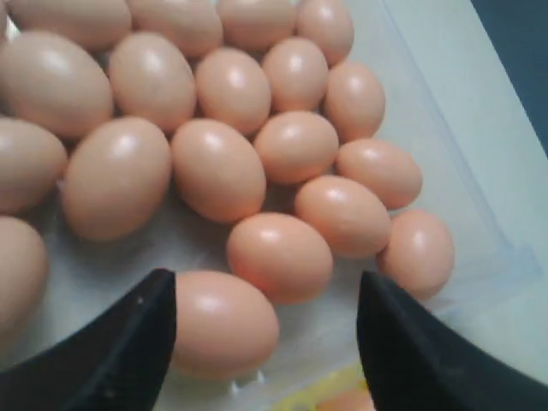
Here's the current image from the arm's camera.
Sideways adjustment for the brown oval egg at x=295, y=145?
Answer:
1.4 centimeters right, more or less.
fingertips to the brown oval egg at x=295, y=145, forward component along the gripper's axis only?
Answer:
About 12.0 centimeters.
